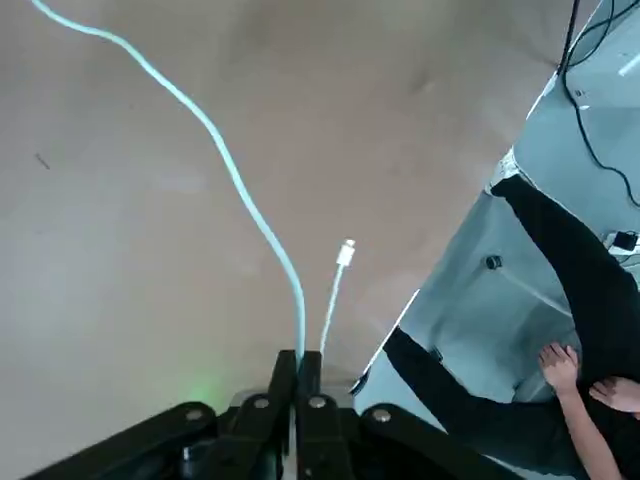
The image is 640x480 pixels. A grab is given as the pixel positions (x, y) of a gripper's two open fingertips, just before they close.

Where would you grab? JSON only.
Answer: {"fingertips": [[226, 184], [248, 171]]}

